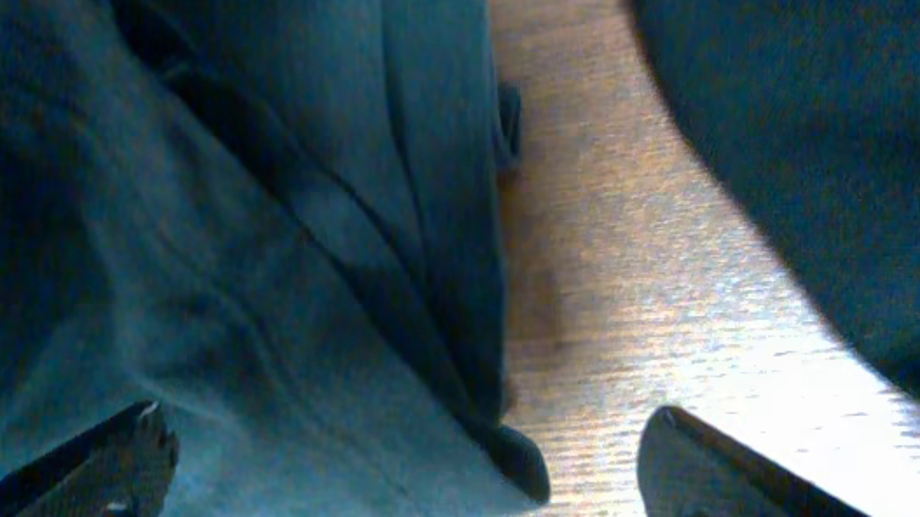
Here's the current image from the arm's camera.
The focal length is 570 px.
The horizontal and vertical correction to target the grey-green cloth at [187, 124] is 0.052 metres to the left and 0.037 metres up.
